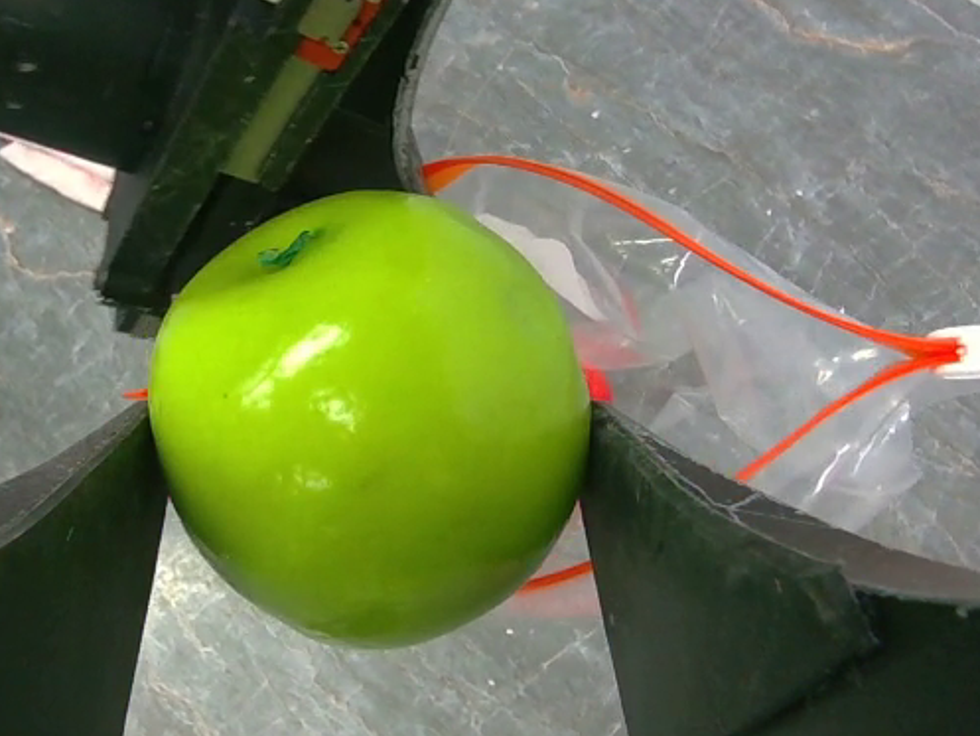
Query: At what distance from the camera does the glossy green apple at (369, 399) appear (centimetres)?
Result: roughly 10.9 centimetres
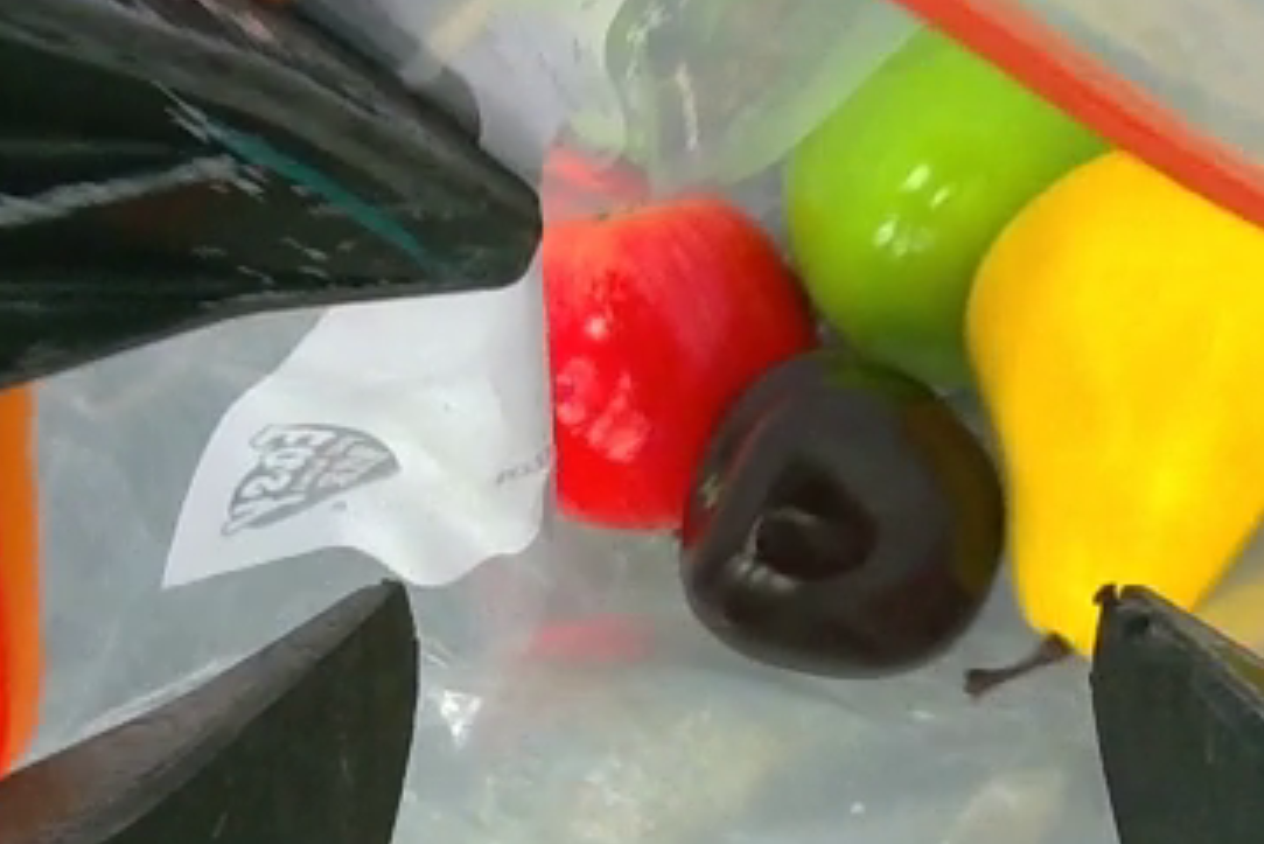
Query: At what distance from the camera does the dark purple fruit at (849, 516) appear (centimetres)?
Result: roughly 24.6 centimetres
